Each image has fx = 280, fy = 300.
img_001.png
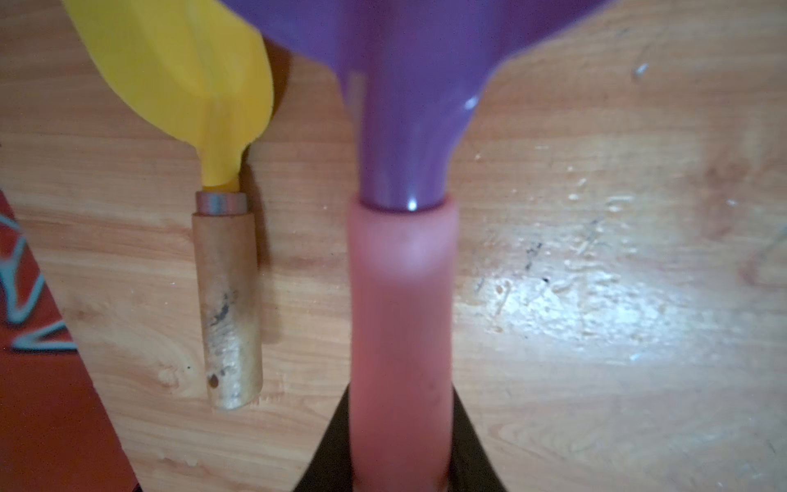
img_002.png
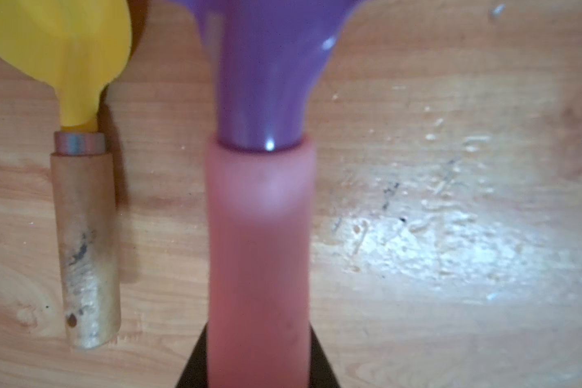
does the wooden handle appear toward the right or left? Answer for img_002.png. left
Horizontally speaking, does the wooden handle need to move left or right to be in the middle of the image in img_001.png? right
